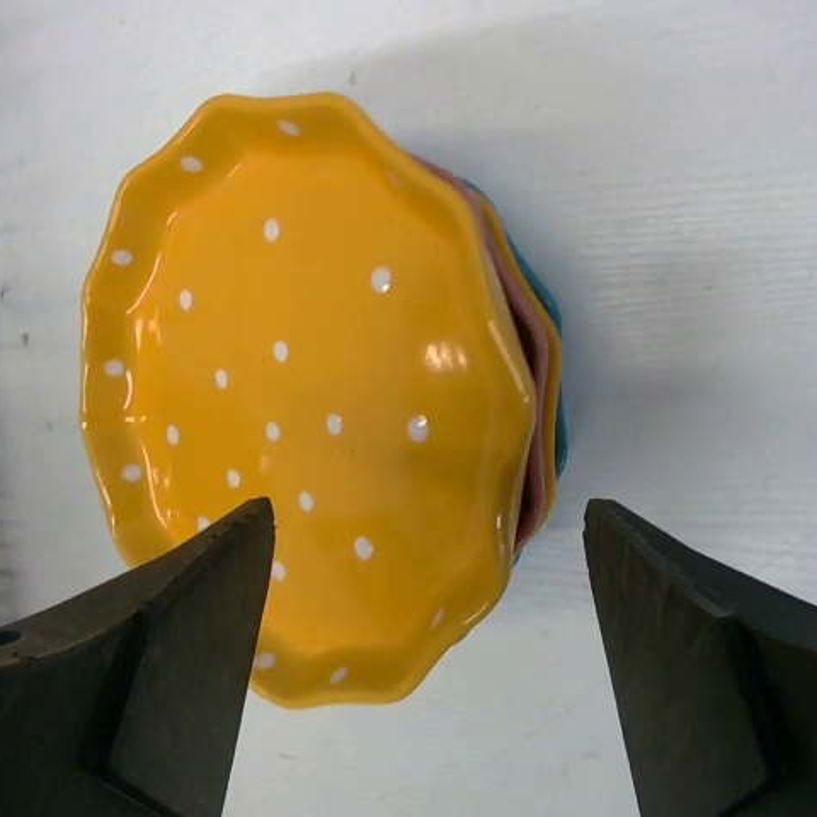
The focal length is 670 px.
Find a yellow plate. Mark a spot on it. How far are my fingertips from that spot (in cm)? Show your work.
Where the fingertips would meet: at (424, 518), depth ≈ 14.9 cm
Yellow plate: at (302, 344), depth ≈ 21.3 cm
Forward = object depth − fingertip depth = 21.3 − 14.9 = 6.4 cm
Right of the fingertips ≈ -4.0 cm
Down from the fingertips ≈ -4.5 cm
Straight-line distance = √(forward² + right² + down²) = √(6.4² + (-4.0)² + (-4.5)²) = 8.8 cm
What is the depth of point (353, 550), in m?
0.214
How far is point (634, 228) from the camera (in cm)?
23.8
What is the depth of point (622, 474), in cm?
25.3
